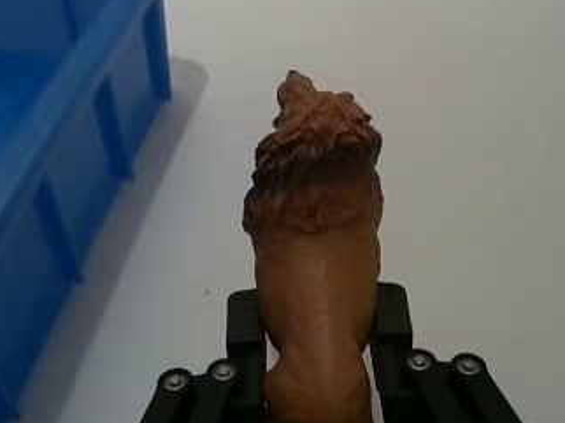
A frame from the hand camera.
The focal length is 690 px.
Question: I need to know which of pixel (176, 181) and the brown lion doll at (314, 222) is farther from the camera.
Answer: Pixel (176, 181).

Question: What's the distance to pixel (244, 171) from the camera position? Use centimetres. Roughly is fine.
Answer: 28 centimetres.

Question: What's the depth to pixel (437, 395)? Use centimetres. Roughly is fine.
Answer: 14 centimetres.

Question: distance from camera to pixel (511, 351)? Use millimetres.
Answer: 227 millimetres.

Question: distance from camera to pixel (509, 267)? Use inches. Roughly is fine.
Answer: 10 inches.

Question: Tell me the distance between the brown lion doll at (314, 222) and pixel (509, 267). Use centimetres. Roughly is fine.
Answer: 12 centimetres.

